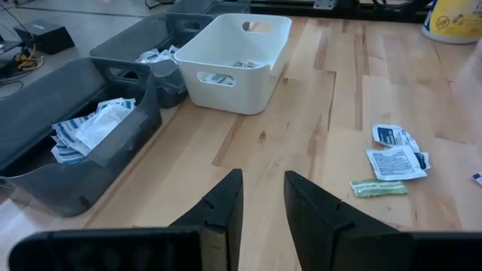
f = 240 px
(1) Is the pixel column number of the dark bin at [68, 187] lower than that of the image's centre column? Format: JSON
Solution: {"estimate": "yes"}
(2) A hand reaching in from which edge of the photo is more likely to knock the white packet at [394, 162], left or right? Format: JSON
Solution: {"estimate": "right"}
